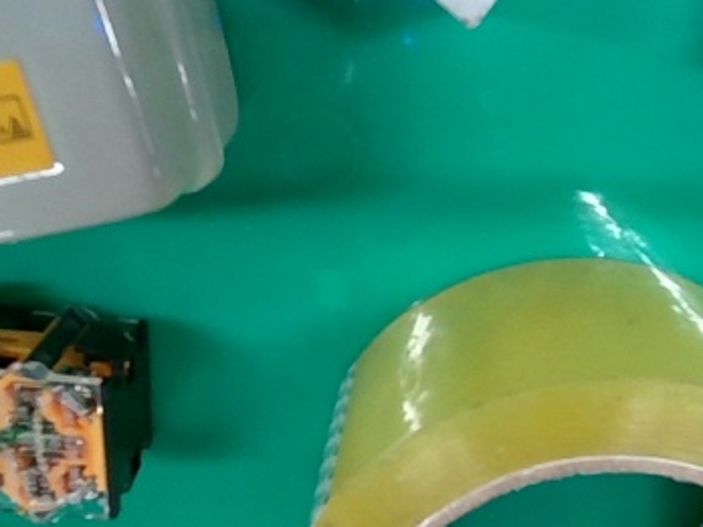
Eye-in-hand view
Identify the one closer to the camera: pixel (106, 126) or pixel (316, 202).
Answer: Pixel (106, 126)
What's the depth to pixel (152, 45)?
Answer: Approx. 4.2 in
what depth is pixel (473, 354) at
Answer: Approx. 5.2 in
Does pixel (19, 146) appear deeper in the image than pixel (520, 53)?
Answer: No
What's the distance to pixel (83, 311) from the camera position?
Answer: Approx. 6.7 in
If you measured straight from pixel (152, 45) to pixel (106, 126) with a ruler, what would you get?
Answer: Approx. 0.5 in
